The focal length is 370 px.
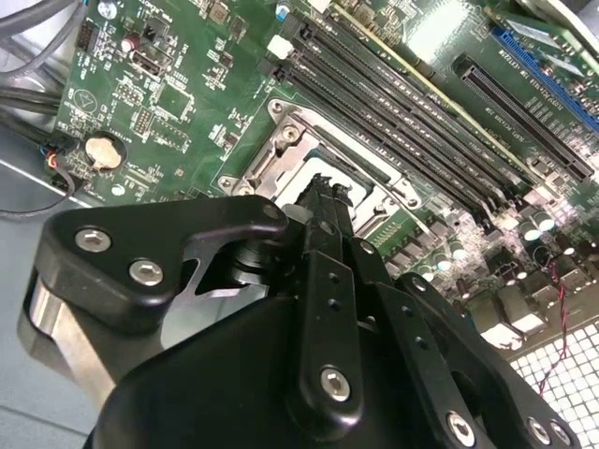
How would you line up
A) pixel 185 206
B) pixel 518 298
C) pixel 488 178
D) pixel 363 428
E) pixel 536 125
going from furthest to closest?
pixel 518 298, pixel 488 178, pixel 536 125, pixel 185 206, pixel 363 428

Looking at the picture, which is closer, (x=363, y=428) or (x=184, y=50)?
(x=363, y=428)

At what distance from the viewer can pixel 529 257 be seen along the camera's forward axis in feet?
0.757

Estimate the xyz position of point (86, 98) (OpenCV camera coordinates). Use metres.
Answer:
(-0.111, -0.066, 0.194)

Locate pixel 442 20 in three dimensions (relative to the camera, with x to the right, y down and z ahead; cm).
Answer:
(6.2, -8.7, 15.8)

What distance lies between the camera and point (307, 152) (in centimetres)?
19.3

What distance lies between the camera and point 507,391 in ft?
0.275

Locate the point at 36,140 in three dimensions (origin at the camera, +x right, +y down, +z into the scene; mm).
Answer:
(-161, -51, 227)

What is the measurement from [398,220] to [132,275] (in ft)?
0.590

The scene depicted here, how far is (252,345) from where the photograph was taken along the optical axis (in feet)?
0.232

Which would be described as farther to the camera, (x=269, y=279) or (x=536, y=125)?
(x=536, y=125)

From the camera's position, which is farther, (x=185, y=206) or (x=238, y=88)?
(x=238, y=88)

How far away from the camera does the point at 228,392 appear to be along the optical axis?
60 mm

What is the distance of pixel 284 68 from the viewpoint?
166mm

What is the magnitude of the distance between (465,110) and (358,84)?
54 mm

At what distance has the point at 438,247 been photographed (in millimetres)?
233

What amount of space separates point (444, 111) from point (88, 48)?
0.174m

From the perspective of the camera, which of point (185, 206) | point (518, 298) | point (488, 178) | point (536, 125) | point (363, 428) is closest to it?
point (363, 428)

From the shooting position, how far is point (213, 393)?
5.9 cm

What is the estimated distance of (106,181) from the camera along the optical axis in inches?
8.87

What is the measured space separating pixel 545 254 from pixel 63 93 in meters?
0.282

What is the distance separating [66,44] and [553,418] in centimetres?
24.8

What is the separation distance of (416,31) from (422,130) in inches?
1.83
